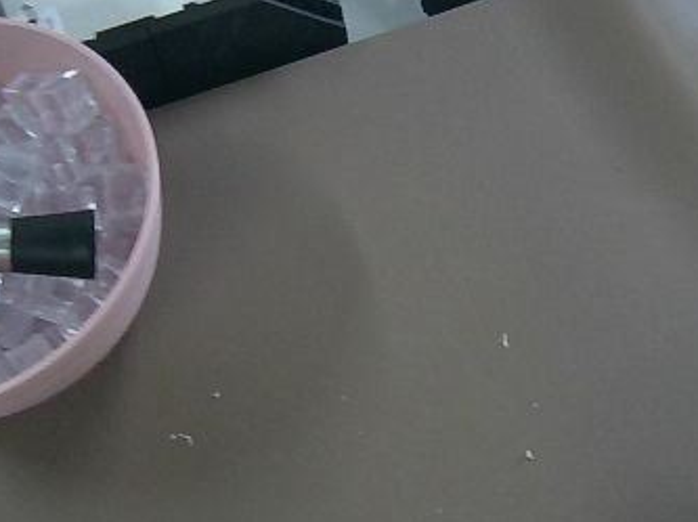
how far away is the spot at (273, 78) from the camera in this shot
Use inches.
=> I'd estimate 22.2 in.
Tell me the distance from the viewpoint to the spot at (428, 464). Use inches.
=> Estimated at 18.1 in.
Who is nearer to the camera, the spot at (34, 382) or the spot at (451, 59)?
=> Closer: the spot at (34, 382)
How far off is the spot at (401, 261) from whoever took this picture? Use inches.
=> 20.0 in from the camera.
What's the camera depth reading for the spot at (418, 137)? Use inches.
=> The spot at (418, 137) sits about 21.3 in away.
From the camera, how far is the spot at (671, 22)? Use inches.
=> 22.1 in, roughly.
